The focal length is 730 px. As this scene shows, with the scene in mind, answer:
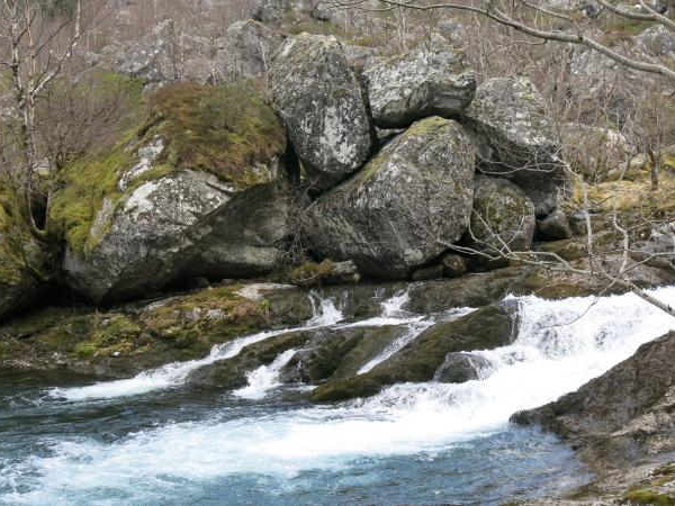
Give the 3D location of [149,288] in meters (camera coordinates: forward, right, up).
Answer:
(18.73, -4.85, -0.91)

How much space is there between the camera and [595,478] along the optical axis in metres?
7.53

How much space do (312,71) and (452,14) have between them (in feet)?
97.7

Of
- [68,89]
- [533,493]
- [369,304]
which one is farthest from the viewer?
[68,89]

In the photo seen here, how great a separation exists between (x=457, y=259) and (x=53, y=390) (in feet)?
32.2

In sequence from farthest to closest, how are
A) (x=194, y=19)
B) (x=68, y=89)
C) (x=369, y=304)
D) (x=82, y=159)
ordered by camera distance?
(x=194, y=19) → (x=68, y=89) → (x=82, y=159) → (x=369, y=304)

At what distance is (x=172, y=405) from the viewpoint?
12957 millimetres

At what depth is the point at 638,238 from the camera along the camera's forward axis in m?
17.8

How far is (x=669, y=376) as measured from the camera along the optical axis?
9397 millimetres

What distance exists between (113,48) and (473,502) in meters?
55.3

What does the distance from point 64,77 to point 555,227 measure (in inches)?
707

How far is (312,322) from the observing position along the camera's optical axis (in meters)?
17.3

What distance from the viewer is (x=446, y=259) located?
18.4 metres

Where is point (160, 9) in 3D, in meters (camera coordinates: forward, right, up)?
(61.02, -14.85, 20.42)

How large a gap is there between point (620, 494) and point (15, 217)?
57.7 feet

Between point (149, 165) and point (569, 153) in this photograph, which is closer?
point (149, 165)

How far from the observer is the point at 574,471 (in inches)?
322

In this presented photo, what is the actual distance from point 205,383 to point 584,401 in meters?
7.43

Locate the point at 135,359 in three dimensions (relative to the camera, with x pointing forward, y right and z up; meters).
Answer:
(16.27, -4.51, -2.38)

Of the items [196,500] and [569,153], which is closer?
[196,500]

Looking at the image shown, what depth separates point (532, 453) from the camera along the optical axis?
9174mm

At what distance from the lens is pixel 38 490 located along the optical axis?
29.0ft

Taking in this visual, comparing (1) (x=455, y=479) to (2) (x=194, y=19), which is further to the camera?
(2) (x=194, y=19)
